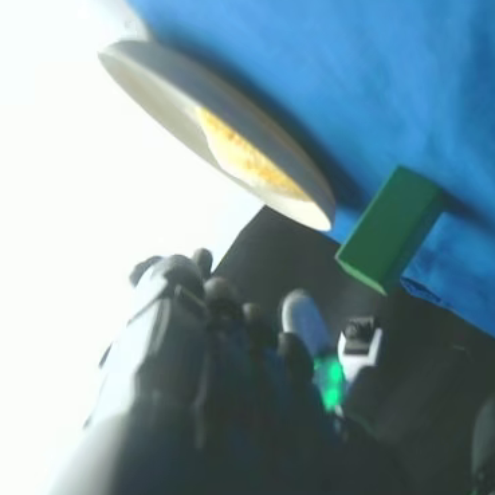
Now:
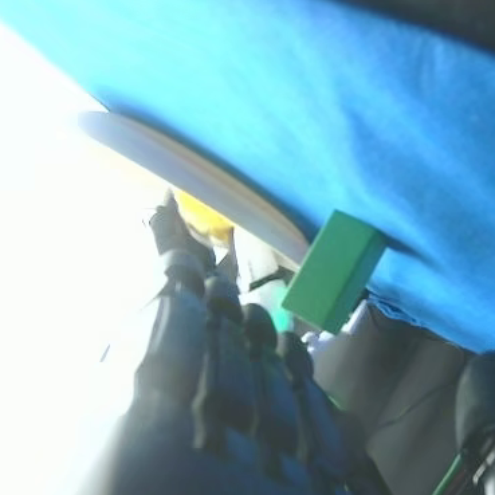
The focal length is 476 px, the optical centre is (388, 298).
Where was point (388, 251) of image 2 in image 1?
[443, 216]
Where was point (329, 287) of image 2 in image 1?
[385, 243]
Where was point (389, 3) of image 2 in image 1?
out of view
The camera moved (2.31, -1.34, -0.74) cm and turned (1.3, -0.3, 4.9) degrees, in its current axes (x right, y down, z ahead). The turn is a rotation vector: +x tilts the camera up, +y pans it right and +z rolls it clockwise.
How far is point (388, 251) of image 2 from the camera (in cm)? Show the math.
Same point in image 1: (443, 216)
Lens distortion: small
Without the rotation = (443, 216) rotated by (-1.3, 0.3, -4.9) degrees = (439, 223)
Disparity in x = 439 - 388 = 51 px
Pixels from centre = 439 - 388 = 51 px
Depth = (focal length · move right - pixels from centre · move ahead) / disparity = (476 · 2.31 - 51 · (-0.74)) / 51 = (1099.56 - (-37.74)) / 51 = 1137.3 / 51 = 22.3 cm
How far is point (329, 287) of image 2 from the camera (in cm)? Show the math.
Same point in image 1: (385, 243)
Lens distortion: small
Without the rotation = (385, 243) rotated by (-1.3, 0.3, -4.9) degrees = (383, 254)
Disparity in x = 383 - 329 = 54 px
Pixels from centre = 383 - 388 = -5 px
Depth = (focal length · move right - pixels from centre · move ahead) / disparity = (476 · 2.31 - (-5) · (-0.74)) / 54 = (1099.56 - 3.7) / 54 = 1095.86 / 54 = 20.3 cm
